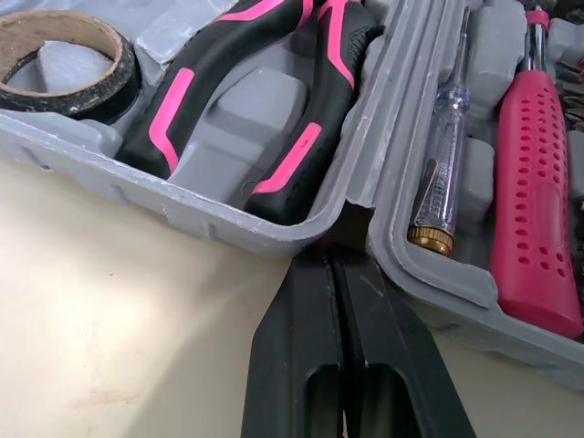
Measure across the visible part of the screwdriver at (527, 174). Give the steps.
Real size ~ 2.2 cm
Edge pixels: (496, 177), (566, 171)
Size in pixels = sqrt((566 - 496)**2 + (177 - 171)**2) = 70 px
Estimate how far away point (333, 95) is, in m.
0.105
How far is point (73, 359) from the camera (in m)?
0.085
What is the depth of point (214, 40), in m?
0.104
